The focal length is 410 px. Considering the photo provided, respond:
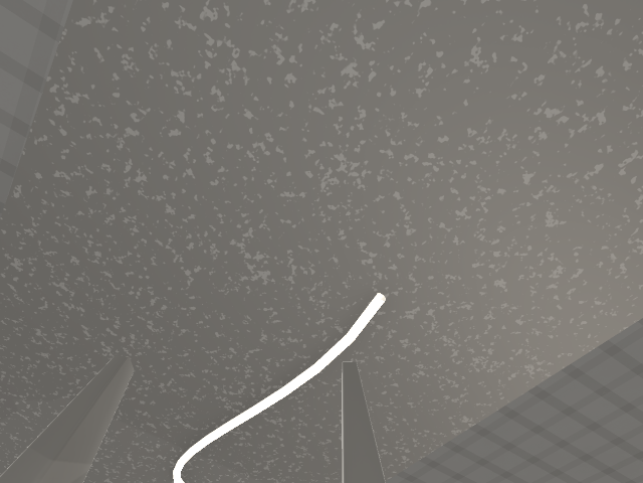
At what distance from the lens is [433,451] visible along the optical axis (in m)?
0.286

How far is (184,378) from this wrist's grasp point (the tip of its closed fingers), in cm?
16.4

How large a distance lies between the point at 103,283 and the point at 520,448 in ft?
0.935

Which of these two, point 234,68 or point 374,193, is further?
point 374,193

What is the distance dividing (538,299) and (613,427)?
125mm

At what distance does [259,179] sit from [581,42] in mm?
137

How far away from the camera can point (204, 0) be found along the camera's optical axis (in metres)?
0.152

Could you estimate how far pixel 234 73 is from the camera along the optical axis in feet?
0.541

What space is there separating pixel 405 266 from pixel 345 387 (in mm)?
111

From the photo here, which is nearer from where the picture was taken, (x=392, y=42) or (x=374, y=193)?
(x=392, y=42)

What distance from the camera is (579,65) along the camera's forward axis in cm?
15.6

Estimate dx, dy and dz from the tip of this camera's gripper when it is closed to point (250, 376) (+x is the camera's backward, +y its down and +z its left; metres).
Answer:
(-0.138, 0.049, 0.020)

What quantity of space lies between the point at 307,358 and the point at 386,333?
0.165 feet

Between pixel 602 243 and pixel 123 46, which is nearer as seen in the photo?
pixel 123 46

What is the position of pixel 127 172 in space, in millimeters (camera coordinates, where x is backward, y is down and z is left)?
(-190, -32, 90)

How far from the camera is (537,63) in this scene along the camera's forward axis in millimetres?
157

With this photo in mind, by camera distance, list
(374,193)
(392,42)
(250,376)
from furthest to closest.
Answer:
(250,376) > (374,193) > (392,42)

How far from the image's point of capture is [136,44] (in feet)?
0.530

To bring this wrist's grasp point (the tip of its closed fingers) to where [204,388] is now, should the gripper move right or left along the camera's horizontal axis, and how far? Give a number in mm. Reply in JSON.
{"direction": "left", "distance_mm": 51}

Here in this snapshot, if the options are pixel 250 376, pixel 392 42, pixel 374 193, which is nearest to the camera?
pixel 392 42

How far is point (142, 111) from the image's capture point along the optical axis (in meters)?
0.175

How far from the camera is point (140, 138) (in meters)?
0.181

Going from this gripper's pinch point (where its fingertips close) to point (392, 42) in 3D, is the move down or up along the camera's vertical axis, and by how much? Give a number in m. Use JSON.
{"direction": "up", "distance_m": 0.111}

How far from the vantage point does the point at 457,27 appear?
152 mm

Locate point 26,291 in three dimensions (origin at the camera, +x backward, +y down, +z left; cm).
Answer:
(-23.1, 2.8, 16.6)

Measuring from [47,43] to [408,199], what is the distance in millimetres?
162

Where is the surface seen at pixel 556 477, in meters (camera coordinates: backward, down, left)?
(-0.294, 0.168, -0.167)
